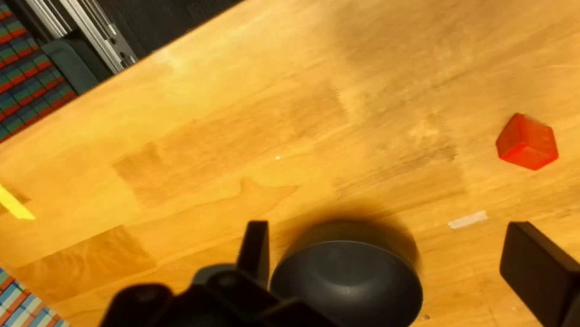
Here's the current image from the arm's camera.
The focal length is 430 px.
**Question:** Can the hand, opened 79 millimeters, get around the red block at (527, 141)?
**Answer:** yes

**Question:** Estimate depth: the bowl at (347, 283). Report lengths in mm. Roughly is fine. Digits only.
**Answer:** 554

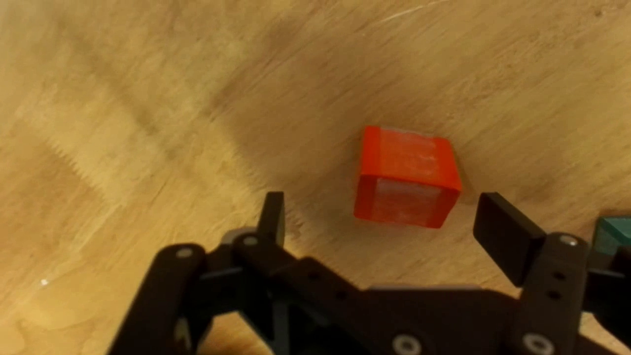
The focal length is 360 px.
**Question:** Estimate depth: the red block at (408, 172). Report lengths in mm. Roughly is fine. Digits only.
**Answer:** 144

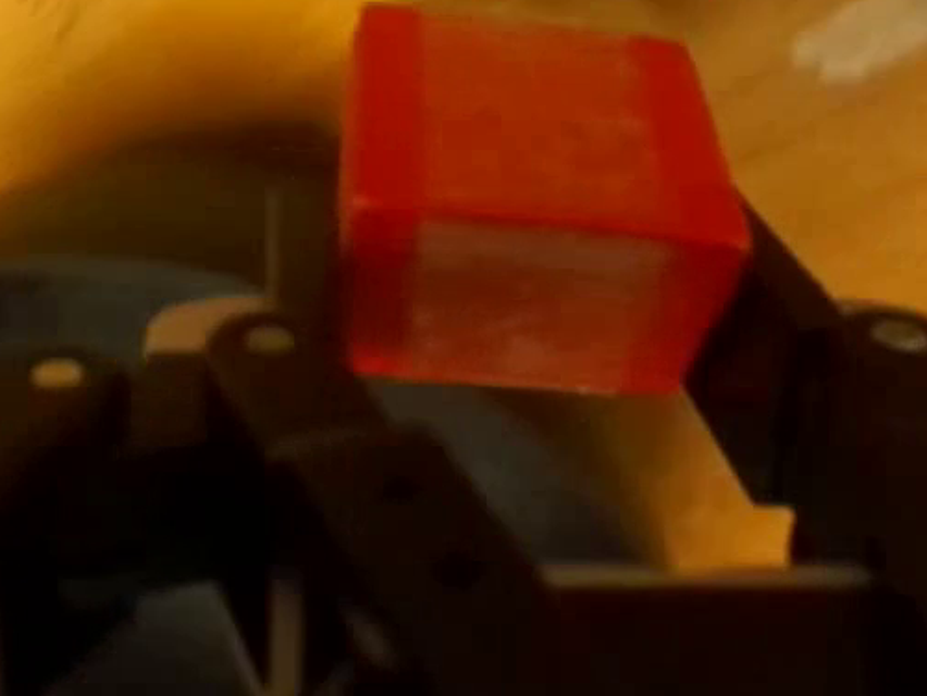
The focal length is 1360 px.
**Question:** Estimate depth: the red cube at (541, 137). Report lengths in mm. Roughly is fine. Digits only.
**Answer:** 157

